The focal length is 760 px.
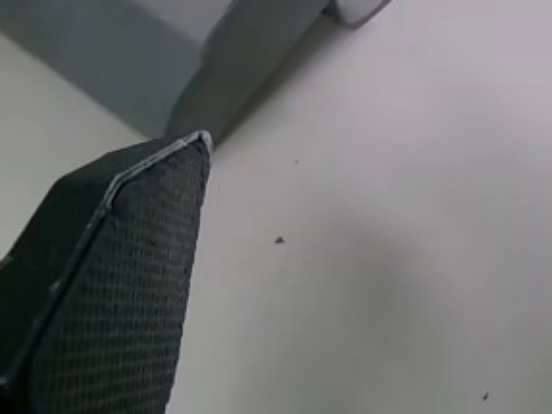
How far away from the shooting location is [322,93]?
187mm

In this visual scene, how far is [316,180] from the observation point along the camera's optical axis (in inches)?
6.71

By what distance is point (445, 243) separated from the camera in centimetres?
15.7

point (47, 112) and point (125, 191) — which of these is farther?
point (47, 112)

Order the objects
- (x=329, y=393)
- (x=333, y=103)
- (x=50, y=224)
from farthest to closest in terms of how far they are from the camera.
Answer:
(x=333, y=103)
(x=329, y=393)
(x=50, y=224)

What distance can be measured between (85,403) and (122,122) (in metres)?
0.12

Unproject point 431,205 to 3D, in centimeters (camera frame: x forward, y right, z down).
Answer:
(16.3, 3.4, 0.0)

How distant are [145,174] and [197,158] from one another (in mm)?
17

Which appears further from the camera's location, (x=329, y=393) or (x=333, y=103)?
(x=333, y=103)

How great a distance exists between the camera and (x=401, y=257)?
0.16 m

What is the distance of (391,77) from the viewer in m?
0.19

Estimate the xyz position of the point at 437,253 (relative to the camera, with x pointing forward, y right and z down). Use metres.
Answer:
(0.156, 0.033, 0.010)

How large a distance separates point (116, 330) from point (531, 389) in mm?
88

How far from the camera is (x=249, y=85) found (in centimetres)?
18.1

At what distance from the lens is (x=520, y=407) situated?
135mm

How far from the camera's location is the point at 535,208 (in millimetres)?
157

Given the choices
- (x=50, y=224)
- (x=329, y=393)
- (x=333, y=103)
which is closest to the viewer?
(x=50, y=224)

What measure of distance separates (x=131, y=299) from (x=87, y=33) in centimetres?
11.6

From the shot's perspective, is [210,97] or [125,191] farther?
[210,97]

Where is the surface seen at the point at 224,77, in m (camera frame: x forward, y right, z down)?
(0.173, -0.012, -0.029)

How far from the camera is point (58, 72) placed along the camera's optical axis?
0.20 meters

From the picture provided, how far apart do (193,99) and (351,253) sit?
0.05 metres

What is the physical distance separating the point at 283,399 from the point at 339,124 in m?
0.07
